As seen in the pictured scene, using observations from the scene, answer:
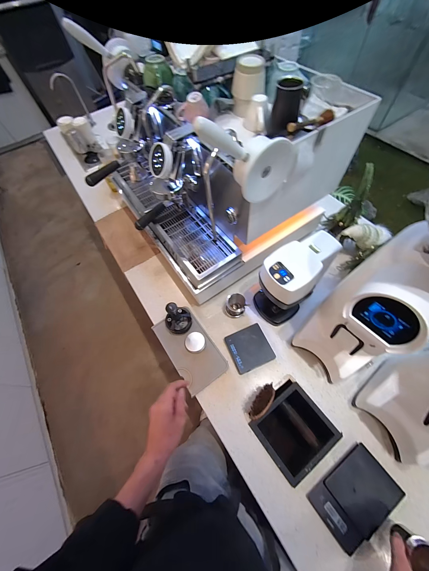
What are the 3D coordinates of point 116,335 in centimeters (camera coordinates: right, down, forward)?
(-68.2, 34.9, 153.3)

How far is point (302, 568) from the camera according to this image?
467 millimetres

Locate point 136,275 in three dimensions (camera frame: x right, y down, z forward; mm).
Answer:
(-301, -38, 845)

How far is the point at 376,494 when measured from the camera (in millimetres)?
490

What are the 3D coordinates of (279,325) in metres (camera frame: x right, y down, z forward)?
(0.213, 0.132, 0.726)

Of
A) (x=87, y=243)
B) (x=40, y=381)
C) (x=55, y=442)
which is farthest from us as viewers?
(x=87, y=243)

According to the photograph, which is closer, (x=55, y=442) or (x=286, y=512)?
(x=286, y=512)

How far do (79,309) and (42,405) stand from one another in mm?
622

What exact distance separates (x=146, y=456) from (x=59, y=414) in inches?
49.19

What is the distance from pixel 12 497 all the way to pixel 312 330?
1260 mm

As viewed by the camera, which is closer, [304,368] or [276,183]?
[276,183]

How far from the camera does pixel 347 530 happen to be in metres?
0.48

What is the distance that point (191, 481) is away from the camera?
1.602 ft

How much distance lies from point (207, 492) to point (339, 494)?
1.010ft

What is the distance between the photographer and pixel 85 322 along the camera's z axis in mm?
1580

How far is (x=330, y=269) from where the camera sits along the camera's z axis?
2.613 ft

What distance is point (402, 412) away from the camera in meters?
0.53

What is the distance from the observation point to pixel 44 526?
0.90m

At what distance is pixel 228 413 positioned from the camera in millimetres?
617

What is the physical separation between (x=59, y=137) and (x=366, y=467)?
1.93 meters

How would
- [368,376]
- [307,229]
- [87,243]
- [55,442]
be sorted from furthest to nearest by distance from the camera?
1. [87,243]
2. [55,442]
3. [307,229]
4. [368,376]

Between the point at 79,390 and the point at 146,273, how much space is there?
103.0 cm

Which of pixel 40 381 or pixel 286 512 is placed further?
pixel 40 381
